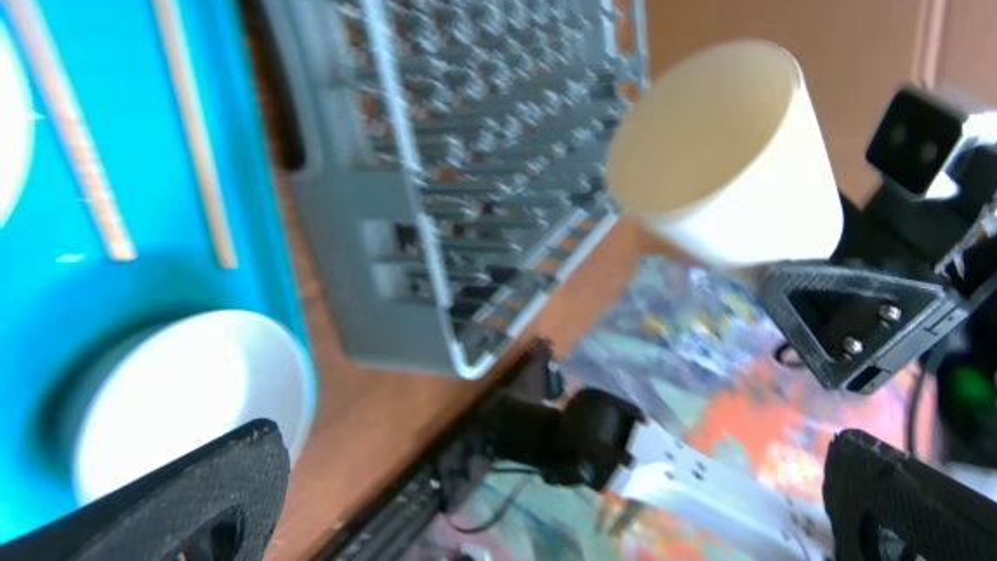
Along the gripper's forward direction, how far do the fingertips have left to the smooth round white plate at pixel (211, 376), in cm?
19.1 cm.

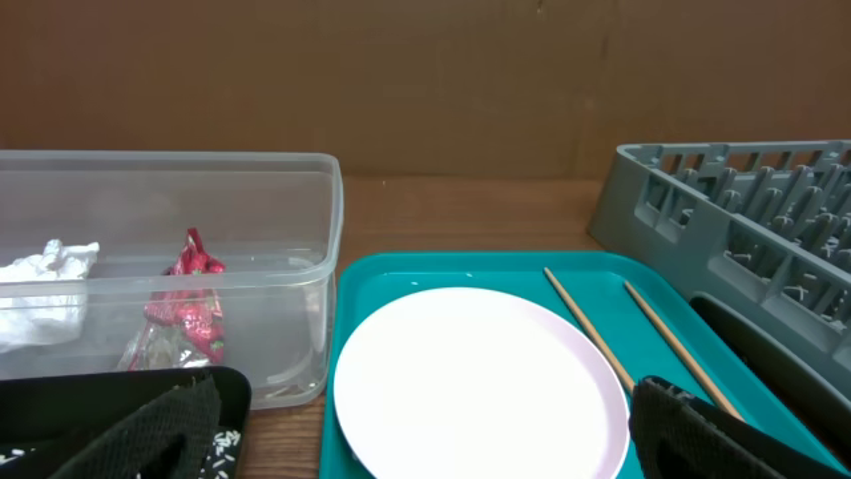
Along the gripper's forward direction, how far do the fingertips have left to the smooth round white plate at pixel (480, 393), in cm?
14.6 cm.

